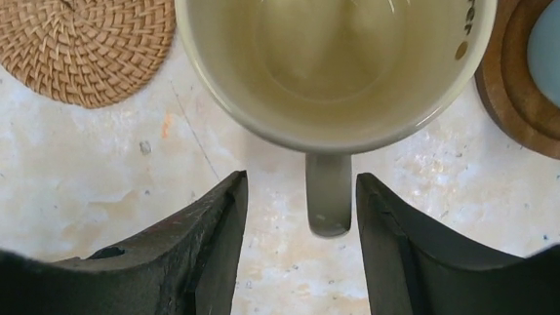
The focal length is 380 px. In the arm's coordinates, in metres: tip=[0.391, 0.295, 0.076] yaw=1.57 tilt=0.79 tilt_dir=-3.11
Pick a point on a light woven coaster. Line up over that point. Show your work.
Light woven coaster: pixel (88, 15)
Where the gripper would land: (306, 157)
Offset right in the picture ≈ -0.109 m
Offset up in the picture ≈ 0.071 m
Picture right, in the arm's axes = (cos(yaw), sin(yaw)) = (cos(1.57), sin(1.57)) = (0.001, 1.000)
Picture up, in the arm's axes = (-sin(yaw), cos(yaw)) = (-1.000, 0.001)
Move = offset right × picture right + offset up × picture up = -0.109 × (0.001, 1.000) + 0.071 × (-1.000, 0.001) = (-0.071, -0.109) m
Target = tip + move = (0.391, 0.295) + (-0.071, -0.109) = (0.320, 0.186) m
Distance to move = √((-0.071)² + (-0.109)²) = 0.130 m
Lined up to begin with (within 0.02 m)? 0.130 ≥ 0.02, so no
